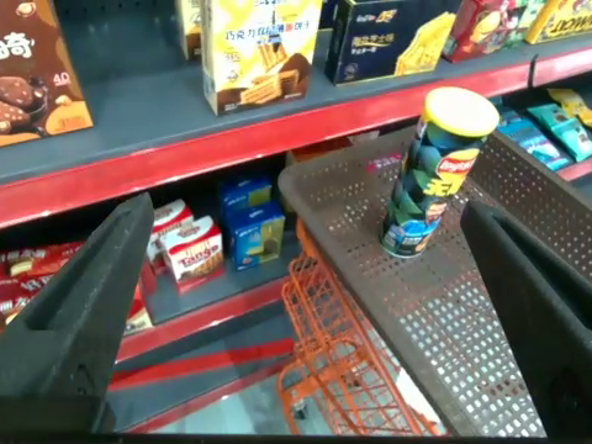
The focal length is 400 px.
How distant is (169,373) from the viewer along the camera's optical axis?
3.368ft

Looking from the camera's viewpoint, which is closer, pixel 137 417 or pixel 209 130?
pixel 209 130

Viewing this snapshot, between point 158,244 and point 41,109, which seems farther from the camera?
point 158,244

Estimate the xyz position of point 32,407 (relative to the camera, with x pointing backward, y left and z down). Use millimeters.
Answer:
(-60, 40, 28)

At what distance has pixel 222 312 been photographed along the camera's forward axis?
77.7 centimetres

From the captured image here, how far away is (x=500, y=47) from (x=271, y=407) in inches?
38.22

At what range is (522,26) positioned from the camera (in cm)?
58.3

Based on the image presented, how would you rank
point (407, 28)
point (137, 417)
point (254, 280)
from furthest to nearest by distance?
point (137, 417) → point (254, 280) → point (407, 28)

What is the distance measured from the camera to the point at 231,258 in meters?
0.80

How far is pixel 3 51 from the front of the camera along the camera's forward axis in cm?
33.3

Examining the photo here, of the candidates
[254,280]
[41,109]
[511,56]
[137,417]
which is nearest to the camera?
[41,109]

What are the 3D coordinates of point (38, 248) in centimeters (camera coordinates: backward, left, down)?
(-64.5, 41.8, 4.3)

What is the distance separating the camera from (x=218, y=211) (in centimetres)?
76.0

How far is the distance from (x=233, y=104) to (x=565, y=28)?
53.8 cm

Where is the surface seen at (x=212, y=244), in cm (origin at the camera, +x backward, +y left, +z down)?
(-69.5, 14.4, 3.9)

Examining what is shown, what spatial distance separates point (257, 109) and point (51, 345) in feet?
1.39

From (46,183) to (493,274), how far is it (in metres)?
0.41

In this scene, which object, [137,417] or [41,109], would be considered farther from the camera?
[137,417]

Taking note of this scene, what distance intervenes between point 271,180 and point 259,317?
1.475ft

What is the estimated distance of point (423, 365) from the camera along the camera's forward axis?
14.52 inches

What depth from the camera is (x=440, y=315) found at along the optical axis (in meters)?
0.48

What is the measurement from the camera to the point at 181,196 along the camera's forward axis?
2.500ft

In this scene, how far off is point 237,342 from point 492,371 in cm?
76.0
